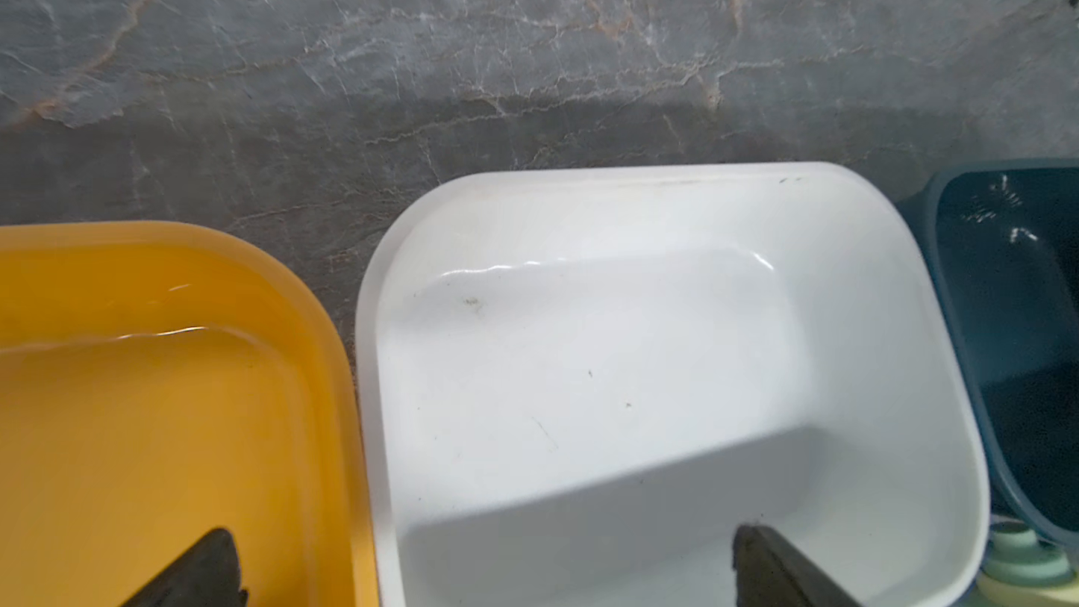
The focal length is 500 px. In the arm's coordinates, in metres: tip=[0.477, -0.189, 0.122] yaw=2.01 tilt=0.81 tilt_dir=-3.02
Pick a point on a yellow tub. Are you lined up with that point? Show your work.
Yellow tub: at (39, 398)
Going straight down, the gripper lands at: (396, 498)
Gap right in the picture ≈ -0.119 m
Gap up in the picture ≈ 0.033 m
Picture right, in the arm's axes = (cos(yaw), sin(yaw)) = (cos(2.01), sin(2.01)) = (-0.425, 0.905)
Picture up, in the arm's axes = (-sin(yaw), cos(yaw)) = (-0.905, -0.425)
Move = gap right × picture right + gap up × picture up = -0.119 × (-0.425, 0.905) + 0.033 × (-0.905, -0.425) = (0.021, -0.122) m
New position = tip + move = (0.477, -0.189) + (0.021, -0.122) = (0.498, -0.311) m
Distance to move = √(0.021² + (-0.122)²) = 0.124 m
Lined up (within 0.02 m)? 0.124 ≥ 0.02, so no
